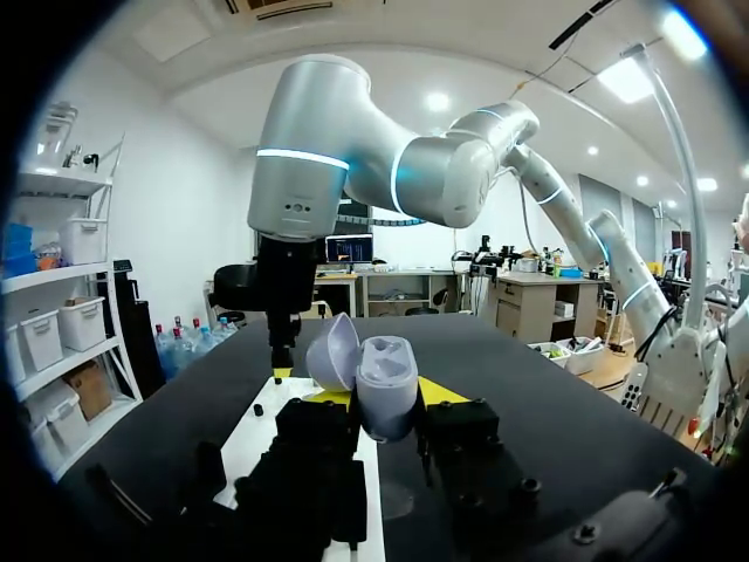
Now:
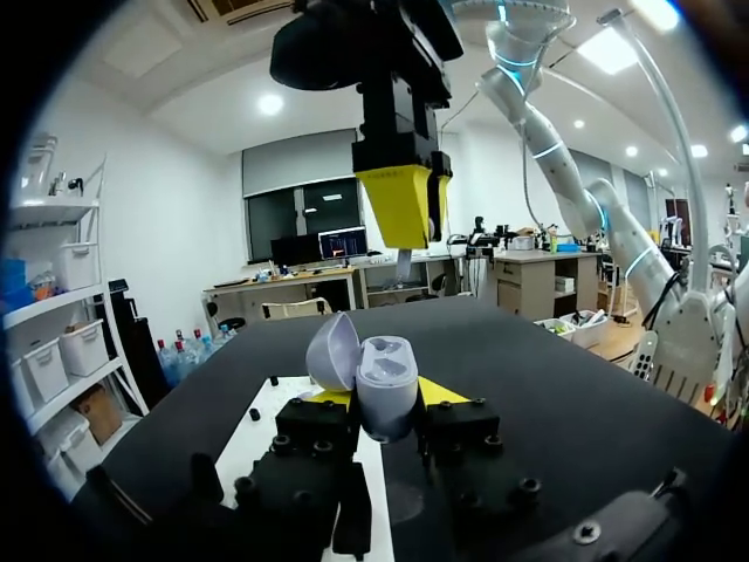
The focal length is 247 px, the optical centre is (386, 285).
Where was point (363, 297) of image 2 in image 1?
[364, 305]
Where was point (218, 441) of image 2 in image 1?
[219, 434]
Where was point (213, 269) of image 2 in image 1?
[218, 261]
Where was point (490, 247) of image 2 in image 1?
[494, 267]
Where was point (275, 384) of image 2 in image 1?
[279, 383]
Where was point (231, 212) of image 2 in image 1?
[240, 206]
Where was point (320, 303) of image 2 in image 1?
[321, 307]
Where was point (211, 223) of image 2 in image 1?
[220, 214]
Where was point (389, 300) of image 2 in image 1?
[389, 309]
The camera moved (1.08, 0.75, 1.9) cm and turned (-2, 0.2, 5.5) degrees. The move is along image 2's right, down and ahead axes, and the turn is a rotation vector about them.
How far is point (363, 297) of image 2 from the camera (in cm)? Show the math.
In image 1: (364, 305)
Lens distortion: small
With the camera's turn undone = (364, 305) rotated by (2, -0.2, -5.5) degrees = (365, 298)
Shift in x = 365 - 363 = 2 px, too small to triangulate
Depth ≈ 251.1 cm
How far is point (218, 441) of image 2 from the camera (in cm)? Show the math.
In image 1: (219, 434)
Lens distortion: too large to triangulate
Depth ≈ 17.9 cm
